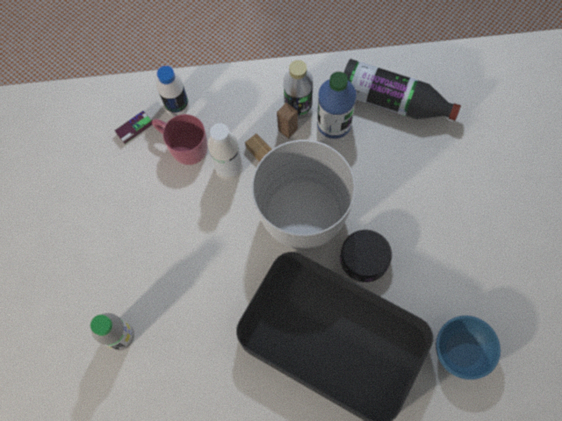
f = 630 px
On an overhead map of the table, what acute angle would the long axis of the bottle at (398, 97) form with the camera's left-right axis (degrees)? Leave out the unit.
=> 22
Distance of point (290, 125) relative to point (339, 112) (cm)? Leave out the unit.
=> 10
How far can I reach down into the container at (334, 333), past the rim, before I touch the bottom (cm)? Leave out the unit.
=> 5
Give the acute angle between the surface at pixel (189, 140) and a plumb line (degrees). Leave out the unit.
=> 90
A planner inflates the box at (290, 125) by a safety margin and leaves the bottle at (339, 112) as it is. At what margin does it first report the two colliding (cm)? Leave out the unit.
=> 4
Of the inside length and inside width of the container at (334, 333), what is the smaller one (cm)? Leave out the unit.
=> 17
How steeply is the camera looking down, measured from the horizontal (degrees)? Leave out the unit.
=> 70
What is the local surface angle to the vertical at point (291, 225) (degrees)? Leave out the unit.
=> 90
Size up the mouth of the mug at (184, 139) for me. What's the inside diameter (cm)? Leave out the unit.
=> 7
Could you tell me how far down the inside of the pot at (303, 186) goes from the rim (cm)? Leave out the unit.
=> 13
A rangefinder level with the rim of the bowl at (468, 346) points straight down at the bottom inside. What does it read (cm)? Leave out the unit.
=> 4
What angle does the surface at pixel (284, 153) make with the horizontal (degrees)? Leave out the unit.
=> 87
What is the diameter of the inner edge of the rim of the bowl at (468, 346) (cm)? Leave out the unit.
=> 9
